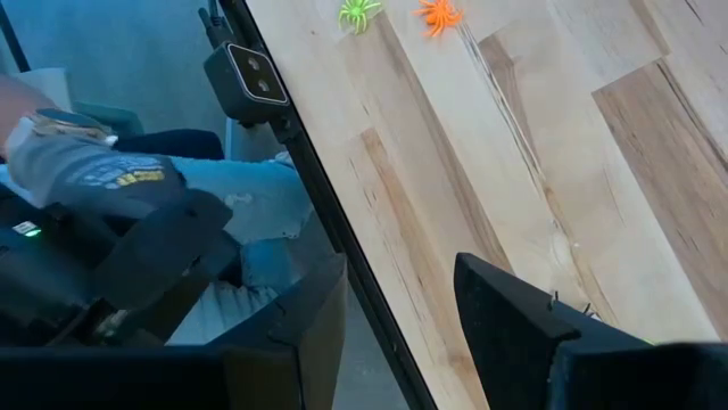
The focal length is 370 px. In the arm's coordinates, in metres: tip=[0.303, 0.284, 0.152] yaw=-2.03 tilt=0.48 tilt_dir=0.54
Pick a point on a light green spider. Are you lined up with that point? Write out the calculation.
Light green spider: pixel (357, 18)
Spot straight below the gripper: (478, 209)
Gap right in the picture ~ -0.089 m
Gap up in the picture ~ 0.135 m
Picture right, in the arm's axes = (cos(yaw), sin(yaw)) = (cos(-2.03), sin(-2.03)) = (-0.443, -0.896)
Picture up, in the arm's axes = (-sin(yaw), cos(yaw)) = (0.896, -0.443)
Move = gap right * picture right + gap up * picture up = -0.089 * (-0.443, -0.896) + 0.135 * (0.896, -0.443) = (0.160, 0.020) m
New position = tip + move = (0.303, 0.284) + (0.160, 0.020) = (0.463, 0.304) m
Length of the move = sqrt(0.160**2 + 0.020**2) = 0.161 m
Lined up (within 0.02 m)? 0.161 >= 0.02, so no
